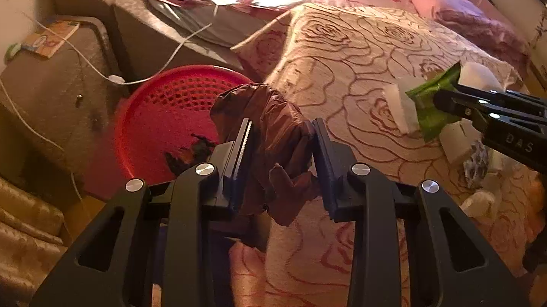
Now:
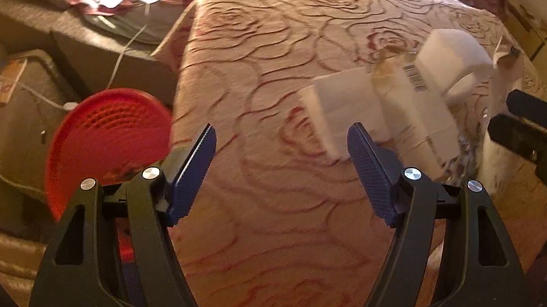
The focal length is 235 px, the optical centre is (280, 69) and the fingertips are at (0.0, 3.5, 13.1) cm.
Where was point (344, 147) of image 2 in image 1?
[412, 125]
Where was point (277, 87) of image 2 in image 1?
[366, 83]
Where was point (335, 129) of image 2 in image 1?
[408, 114]
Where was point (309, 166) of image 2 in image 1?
[388, 135]
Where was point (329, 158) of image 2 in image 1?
[400, 132]
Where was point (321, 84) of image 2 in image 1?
[401, 83]
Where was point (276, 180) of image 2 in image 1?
[368, 140]
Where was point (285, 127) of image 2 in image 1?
[373, 108]
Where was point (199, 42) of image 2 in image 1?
[308, 42]
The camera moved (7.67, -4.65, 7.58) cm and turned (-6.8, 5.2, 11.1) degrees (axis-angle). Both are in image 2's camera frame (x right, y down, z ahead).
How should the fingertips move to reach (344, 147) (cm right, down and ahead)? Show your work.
In image 1: (412, 125)
Lens distortion: large, but it has little effect on this depth
With the camera's turn undone = (412, 125) rotated by (6.8, -5.2, -11.1) degrees = (389, 72)
Parallax in y = 72 - 147 = -75 px
Pixels from centre = 72 - 69 = 3 px
Depth = (focal length × move down - pixels from centre × move ahead) / parallax = (235 × (-4.65) - 3 × 7.58) / (-75) = (-1092.75 - 22.74) / (-75) = -1115.49 / (-75) = 14.9 cm
Right of the camera ≈ 4.3 cm
Down from the camera ≈ 5.2 cm
Offset = (right, down, depth) - fingertips = (4.3, 5.2, 14.9) - (0.0, 3.5, 13.1) = (4.3, 1.7, 1.8) cm
Between the fingers? no
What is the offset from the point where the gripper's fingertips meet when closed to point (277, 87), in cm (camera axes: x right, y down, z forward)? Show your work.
In image 1: (366, 83)
Lens distortion: too large to triangulate
Depth ≈ 19.1 cm
Right of the camera = (x - centre x) × depth / focal length = (277 - 280) × 19.1 / 235 = -0.2 cm
Down from the camera = (y - centre y) × depth / focal length = (87 - 69) × 19.1 / 235 = 1.5 cm
Offset = (right, down, depth) - fingertips = (-0.2, 1.5, 19.1) - (0.0, 3.5, 13.1) = (-0.2, -2.0, 6.0) cm
Between the fingers? no
